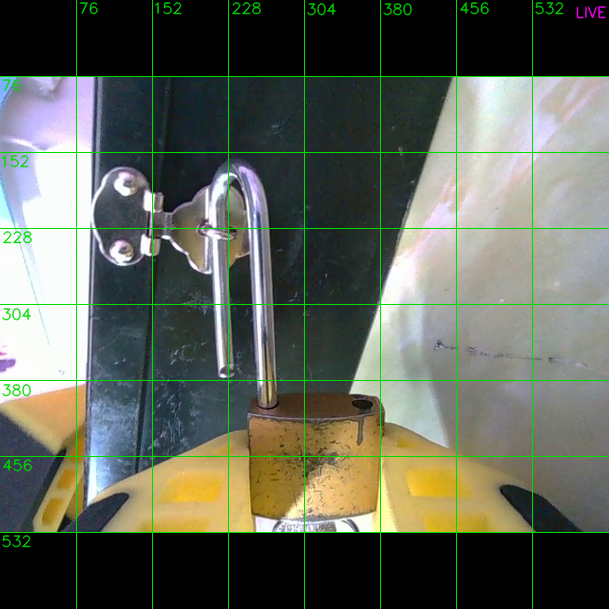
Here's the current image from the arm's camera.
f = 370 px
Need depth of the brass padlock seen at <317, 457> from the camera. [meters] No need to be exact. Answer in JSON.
{"result_m": 0.08}

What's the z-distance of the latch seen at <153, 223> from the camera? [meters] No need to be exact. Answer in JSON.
{"result_m": 0.09}

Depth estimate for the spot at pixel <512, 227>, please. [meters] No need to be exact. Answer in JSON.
{"result_m": 0.08}

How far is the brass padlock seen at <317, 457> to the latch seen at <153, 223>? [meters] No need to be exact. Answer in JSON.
{"result_m": 0.07}

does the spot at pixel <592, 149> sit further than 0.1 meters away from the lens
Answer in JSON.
{"result": false}

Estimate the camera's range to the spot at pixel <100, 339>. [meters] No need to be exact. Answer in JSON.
{"result_m": 0.10}

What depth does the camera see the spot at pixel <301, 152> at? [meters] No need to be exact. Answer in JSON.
{"result_m": 0.10}

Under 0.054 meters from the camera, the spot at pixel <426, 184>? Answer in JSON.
{"result": false}

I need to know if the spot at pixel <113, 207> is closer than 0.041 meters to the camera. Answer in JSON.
{"result": false}

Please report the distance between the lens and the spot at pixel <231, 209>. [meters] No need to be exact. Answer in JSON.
{"result_m": 0.10}

